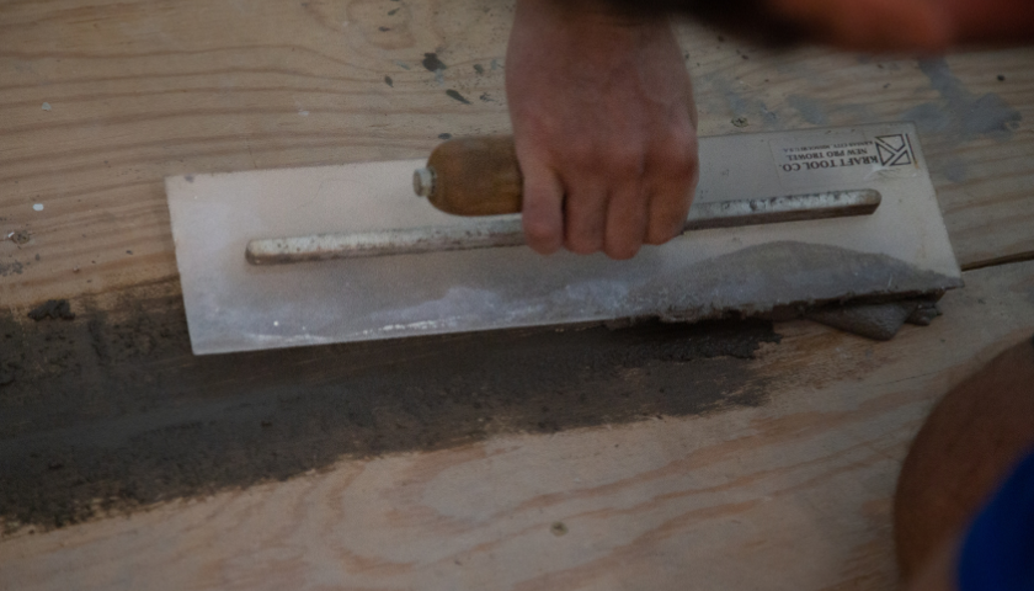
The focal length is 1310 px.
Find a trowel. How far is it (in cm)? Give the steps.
Pixel: (486, 265)
Edges: (179, 265), (942, 222)
Size in pixels = √((942 - 179)² + (265 - 222)²) = 764 px
True size ≈ 41.5 cm
Depth = focal length × true size / size in pixels = 1310 × 41.5 / 764 = 71.2 cm
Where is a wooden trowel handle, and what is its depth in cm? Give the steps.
Pixel: (472, 176)
Edges: (412, 179), (520, 174)
Size in pixels = √((520 - 412)² + (179 - 174)²) = 108 px
True size ≈ 5.2 cm
Depth = focal length × true size / size in pixels = 1310 × 5.2 / 108 = 63.1 cm
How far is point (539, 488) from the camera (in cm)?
67.1
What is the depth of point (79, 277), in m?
0.707
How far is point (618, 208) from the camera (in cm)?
65.5
